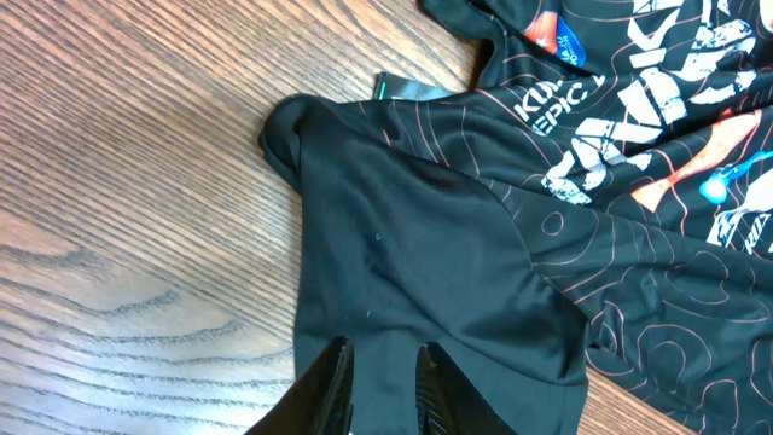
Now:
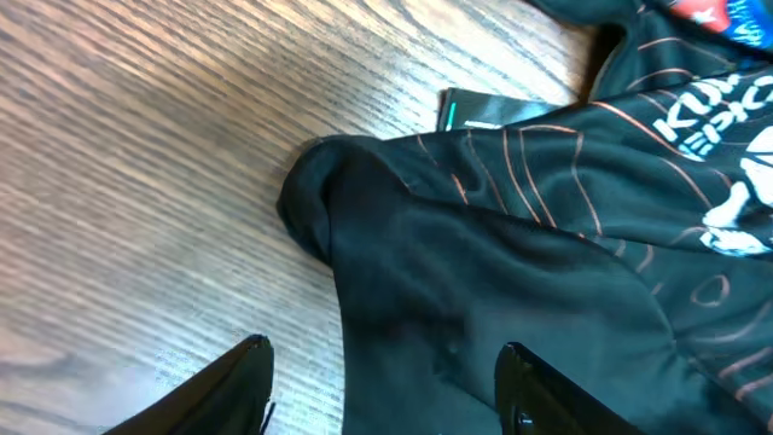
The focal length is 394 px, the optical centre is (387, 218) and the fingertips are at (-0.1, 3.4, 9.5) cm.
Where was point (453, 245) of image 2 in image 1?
[382, 167]
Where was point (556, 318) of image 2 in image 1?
[448, 226]
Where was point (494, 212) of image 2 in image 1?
[408, 154]
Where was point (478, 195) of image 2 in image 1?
[399, 143]
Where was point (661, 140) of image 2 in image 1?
[519, 119]
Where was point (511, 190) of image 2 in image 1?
[420, 142]
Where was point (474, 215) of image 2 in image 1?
[396, 153]
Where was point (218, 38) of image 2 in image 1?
[220, 20]
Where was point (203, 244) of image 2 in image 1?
[197, 169]
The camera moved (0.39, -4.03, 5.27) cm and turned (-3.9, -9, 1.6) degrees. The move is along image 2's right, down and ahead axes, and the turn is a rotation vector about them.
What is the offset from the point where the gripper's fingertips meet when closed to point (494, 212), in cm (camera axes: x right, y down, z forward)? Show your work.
In image 1: (408, 154)
Lens distortion: small
Without the rotation = (408, 154) rotated by (3.9, 9, -1.6) degrees = (470, 123)
Parallax in y = 123 - 212 = -89 px
Pixels from centre = 123 - 218 = -95 px
Depth = (focal length * move down - pixels from centre * move ahead) / parallax = (394 * (-4.03) - (-95) * 5.27) / (-89) = (-1587.82 - (-500.65)) / (-89) = -1087.17 / (-89) = 12.2 cm
Right of the camera = (x - centre x) * depth / focal length = (494 - 387) * 12.2 / 394 = 3.3 cm
Down from the camera = (y - centre y) * depth / focal length = (212 - 218) * 12.2 / 394 = -0.2 cm
From the fingertips = (right, down, depth) - fingertips = (3.3, -0.2, 12.2) - (-0.1, 3.4, 9.5) = (3.4, -3.6, 2.7) cm
Between the fingers? no
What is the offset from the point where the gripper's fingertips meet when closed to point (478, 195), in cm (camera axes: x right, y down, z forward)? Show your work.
In image 1: (399, 143)
Lens distortion: small
Without the rotation = (399, 143) rotated by (3.9, 9, -1.6) degrees = (460, 112)
Parallax in y = 112 - 195 = -83 px
Pixels from centre = 112 - 218 = -106 px
Depth = (focal length * move down - pixels from centre * move ahead) / parallax = (394 * (-4.03) - (-106) * 5.27) / (-83) = (-1587.82 - (-558.62)) / (-83) = -1029.2 / (-83) = 12.4 cm
Right of the camera = (x - centre x) * depth / focal length = (478 - 387) * 12.4 / 394 = 2.9 cm
Down from the camera = (y - centre y) * depth / focal length = (195 - 218) * 12.4 / 394 = -0.7 cm
From the fingertips = (right, down, depth) - fingertips = (2.9, -0.7, 12.4) - (-0.1, 3.4, 9.5) = (3.0, -4.1, 2.9) cm
Between the fingers? no
